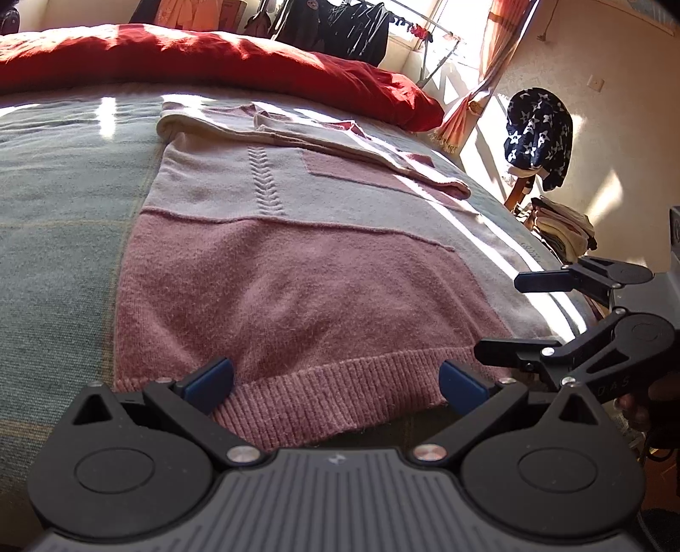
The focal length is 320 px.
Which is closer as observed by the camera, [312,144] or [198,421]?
[198,421]

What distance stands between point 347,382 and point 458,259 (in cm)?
20.6

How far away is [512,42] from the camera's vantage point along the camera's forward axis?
1.325 m

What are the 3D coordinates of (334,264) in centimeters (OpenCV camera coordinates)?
(-0.1, -1.5, 21.8)

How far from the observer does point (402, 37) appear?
2107 millimetres

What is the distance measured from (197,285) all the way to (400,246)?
171 mm

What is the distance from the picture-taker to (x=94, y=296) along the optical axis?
0.433 feet

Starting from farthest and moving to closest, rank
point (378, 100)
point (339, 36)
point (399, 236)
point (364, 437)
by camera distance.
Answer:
point (339, 36) → point (378, 100) → point (399, 236) → point (364, 437)

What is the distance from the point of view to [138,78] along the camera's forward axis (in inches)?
19.59

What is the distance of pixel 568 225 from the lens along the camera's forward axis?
0.951 metres

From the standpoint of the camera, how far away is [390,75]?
949mm

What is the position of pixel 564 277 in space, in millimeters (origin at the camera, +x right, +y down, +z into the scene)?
(186, -8, 209)

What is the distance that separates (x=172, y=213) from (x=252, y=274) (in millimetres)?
75

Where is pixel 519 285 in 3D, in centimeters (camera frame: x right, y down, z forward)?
(15.7, -0.1, 23.9)

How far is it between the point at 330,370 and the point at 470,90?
2.389 m

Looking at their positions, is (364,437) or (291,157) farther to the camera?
(291,157)

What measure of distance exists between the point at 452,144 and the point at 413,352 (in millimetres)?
2170

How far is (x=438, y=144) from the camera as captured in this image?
6.739ft

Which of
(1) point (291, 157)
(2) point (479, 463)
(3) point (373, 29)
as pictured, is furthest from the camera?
(3) point (373, 29)

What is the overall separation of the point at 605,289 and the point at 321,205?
0.812 ft

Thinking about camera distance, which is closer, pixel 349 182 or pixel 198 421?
pixel 198 421

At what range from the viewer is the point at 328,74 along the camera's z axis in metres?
0.719

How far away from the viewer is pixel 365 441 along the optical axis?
0.461 feet
